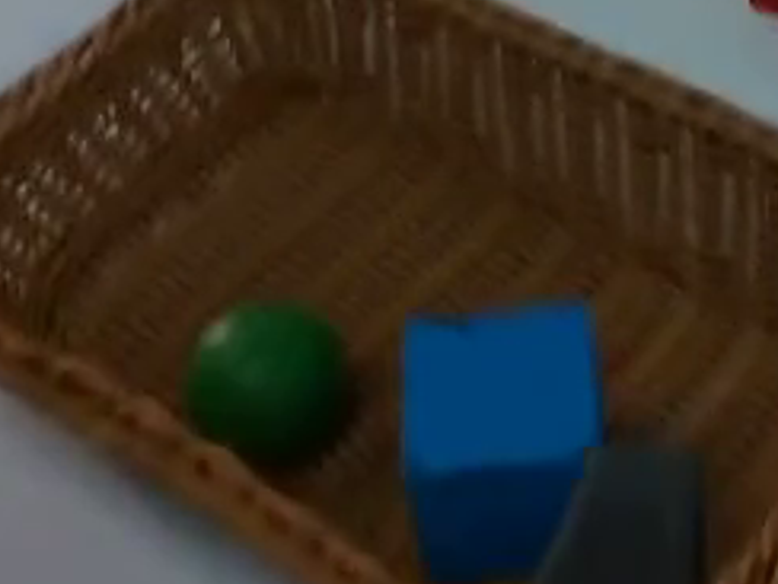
How wide is the blue cube, for grasping purposes, in millimetres? Tell me briefly. Answer: Somewhere near 48mm.
Does the green ball have a width larger than 100mm? Answer: No
